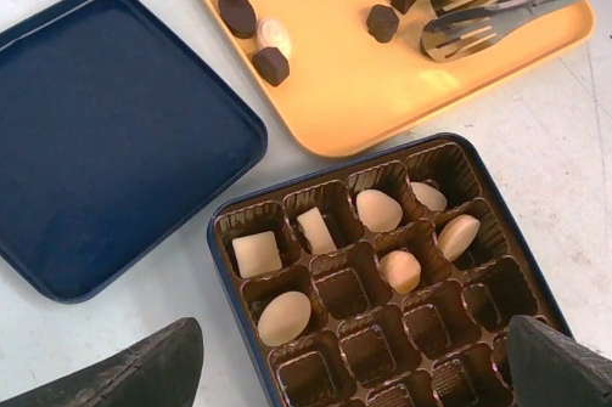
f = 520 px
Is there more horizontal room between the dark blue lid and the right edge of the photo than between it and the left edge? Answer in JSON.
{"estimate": "yes"}
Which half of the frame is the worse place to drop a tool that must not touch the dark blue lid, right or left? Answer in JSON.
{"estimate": "left"}
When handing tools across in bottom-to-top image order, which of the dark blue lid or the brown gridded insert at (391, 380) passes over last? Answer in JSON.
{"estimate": "the dark blue lid"}
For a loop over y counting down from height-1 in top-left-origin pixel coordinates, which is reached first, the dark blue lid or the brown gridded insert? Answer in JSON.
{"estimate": "the brown gridded insert"}
